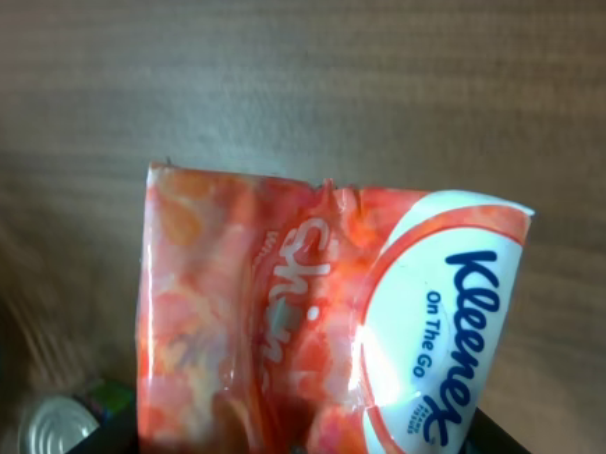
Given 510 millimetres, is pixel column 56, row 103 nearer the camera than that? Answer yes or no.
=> Yes.
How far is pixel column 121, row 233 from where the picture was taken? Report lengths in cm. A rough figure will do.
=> Somewhere near 27 centimetres.
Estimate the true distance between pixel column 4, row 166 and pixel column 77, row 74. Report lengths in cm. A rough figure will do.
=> Roughly 9 centimetres.
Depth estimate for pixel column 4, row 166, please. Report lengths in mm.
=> It's about 306 millimetres away.
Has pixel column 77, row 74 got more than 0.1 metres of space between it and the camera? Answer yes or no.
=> Yes.
